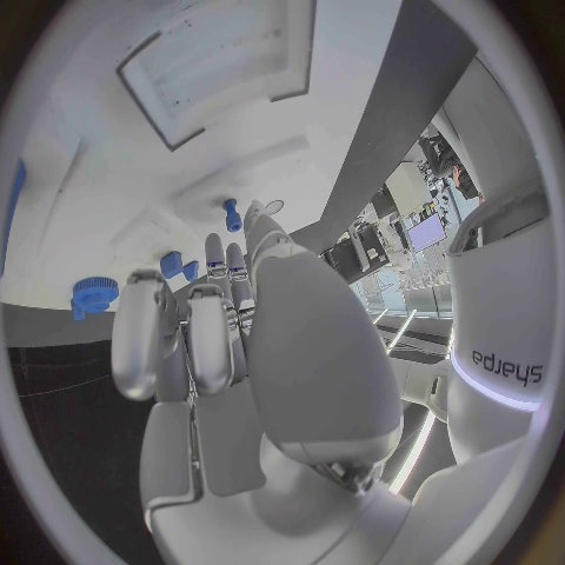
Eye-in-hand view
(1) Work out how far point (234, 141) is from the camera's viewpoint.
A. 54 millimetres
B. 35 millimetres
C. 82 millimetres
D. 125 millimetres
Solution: C. 82 millimetres
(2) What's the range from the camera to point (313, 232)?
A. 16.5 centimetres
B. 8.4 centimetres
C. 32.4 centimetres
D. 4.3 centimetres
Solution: C. 32.4 centimetres
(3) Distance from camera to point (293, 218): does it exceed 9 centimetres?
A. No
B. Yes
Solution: B. Yes
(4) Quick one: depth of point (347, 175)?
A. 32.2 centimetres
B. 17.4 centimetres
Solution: B. 17.4 centimetres
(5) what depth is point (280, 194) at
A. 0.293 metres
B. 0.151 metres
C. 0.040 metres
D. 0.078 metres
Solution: B. 0.151 metres
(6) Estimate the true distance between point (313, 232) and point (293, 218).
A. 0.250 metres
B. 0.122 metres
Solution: B. 0.122 metres
